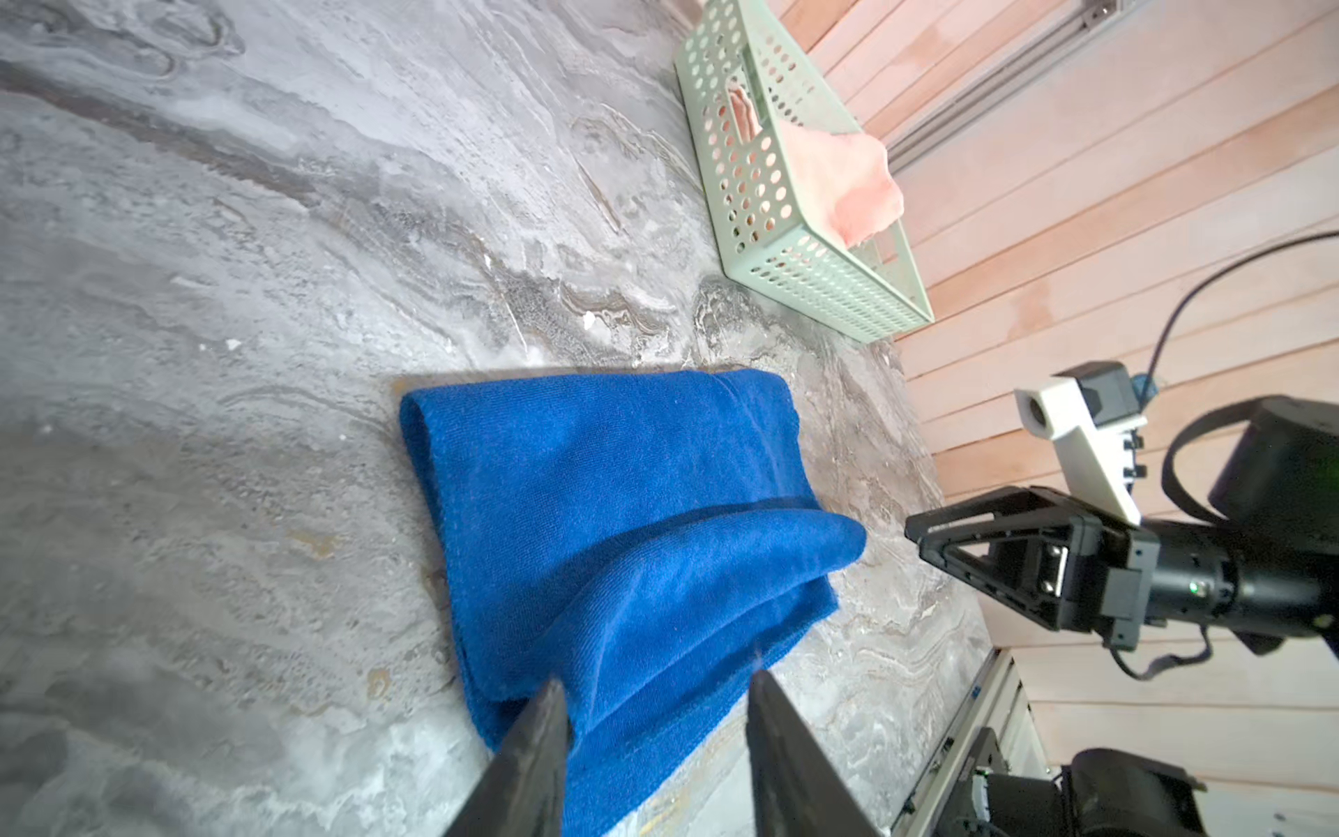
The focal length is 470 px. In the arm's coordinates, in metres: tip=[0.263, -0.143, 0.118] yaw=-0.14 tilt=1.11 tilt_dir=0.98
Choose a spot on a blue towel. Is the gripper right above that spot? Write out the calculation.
Blue towel: at (560, 483)
Going straight down, the gripper lands at: (443, 698)
Gap right in the image ≈ 0.030 m
Gap up in the image ≈ 0.079 m
Image right, in the arm's axes = (cos(yaw), sin(yaw)) = (cos(-0.14), sin(-0.14)) = (0.990, -0.140)
Image up, in the arm's axes = (-sin(yaw), cos(yaw)) = (0.140, 0.990)
Move = gap right × image right + gap up × image up = 0.030 × (0.990, -0.140) + 0.079 × (0.140, 0.990) = (0.041, 0.074) m
New position = tip + move = (0.263, -0.143) + (0.041, 0.074) = (0.304, -0.069) m
Length of the move = √(0.041² + 0.074²) = 0.085 m
Lined up (within 0.02 m)? 0.085 ≥ 0.02, so no
